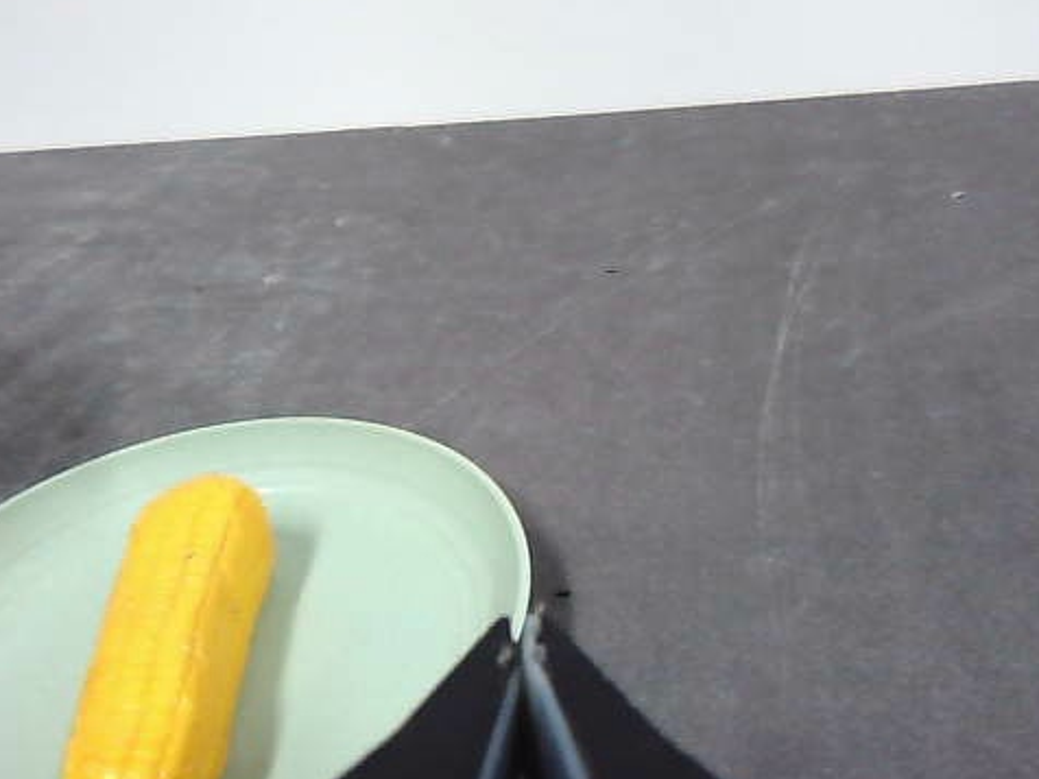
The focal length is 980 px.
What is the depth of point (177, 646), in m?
0.253
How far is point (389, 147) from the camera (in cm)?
73.9
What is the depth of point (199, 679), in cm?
25.0
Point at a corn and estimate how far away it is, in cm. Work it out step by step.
Position in the image: (149, 742)
Edge pixels: (99, 640), (241, 675)
Size in pixels = sqrt((241 - 99)^2 + (675 - 640)^2) = 146 px
Actual size: about 3.7 cm
Distance from the camera = focal length * actual size / size in pixels = 980 * 3.7 / 146 = 24.8 cm
